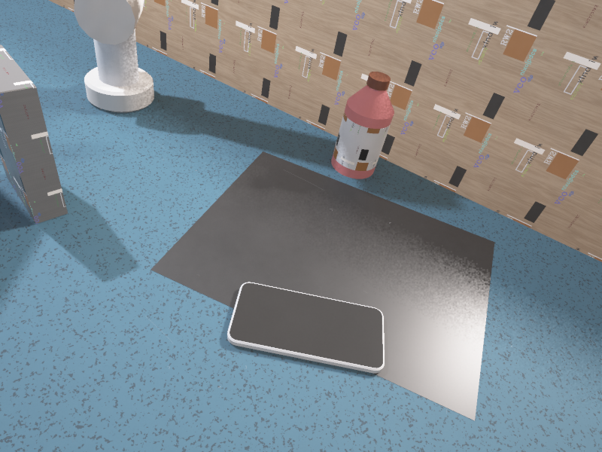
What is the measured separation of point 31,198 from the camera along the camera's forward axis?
482 mm

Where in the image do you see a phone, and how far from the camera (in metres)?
[308,328], 0.457 metres

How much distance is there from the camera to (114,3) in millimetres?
592

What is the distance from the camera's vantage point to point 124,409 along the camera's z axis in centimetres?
37.6

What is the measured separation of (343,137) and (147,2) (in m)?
0.838

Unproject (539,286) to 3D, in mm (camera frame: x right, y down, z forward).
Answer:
(308, 78, 573)

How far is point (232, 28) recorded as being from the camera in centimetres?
107.3

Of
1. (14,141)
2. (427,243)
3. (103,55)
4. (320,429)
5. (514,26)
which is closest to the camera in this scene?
(320,429)

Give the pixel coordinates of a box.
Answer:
[27, 144]

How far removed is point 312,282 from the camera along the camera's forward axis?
51.2 centimetres

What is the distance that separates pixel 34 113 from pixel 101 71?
278 mm

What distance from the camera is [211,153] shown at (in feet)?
2.165

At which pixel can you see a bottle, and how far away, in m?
[363, 128], 0.617 m

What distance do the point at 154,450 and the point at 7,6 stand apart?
3.143ft

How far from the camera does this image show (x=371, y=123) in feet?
2.006

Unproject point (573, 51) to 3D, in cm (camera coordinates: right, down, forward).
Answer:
(45.7, -29.2, 74.4)

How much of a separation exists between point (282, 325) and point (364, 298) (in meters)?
0.108

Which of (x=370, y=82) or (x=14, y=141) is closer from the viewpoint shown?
(x=14, y=141)

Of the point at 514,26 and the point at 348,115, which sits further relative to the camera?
the point at 514,26

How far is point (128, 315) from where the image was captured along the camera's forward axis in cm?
44.1
